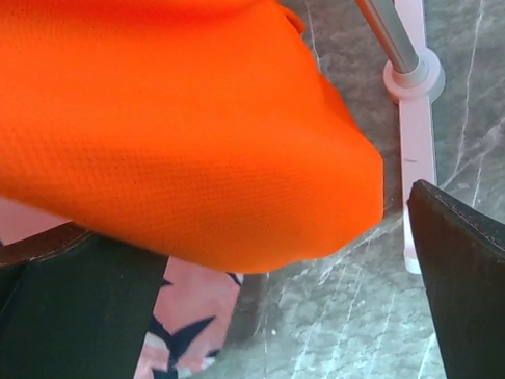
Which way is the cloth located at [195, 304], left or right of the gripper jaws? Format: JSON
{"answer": "left"}

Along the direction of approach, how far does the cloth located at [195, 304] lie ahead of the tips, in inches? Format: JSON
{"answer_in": 1.6}

